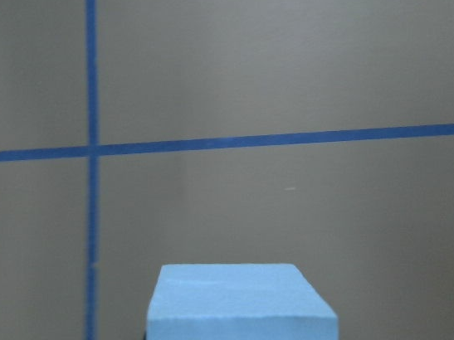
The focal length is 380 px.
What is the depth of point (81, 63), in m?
0.36
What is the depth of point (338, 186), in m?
0.34
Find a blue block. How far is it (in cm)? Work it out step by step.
Pixel: (202, 302)
Edge pixels: (150, 301), (324, 301)
Apparent span = 324 - 150 = 174 px
Real span ≈ 6.0 cm
Depth = focal length * real span / apparent span = 380 * 6.0 / 174 = 13.1 cm
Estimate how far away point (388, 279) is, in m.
0.33
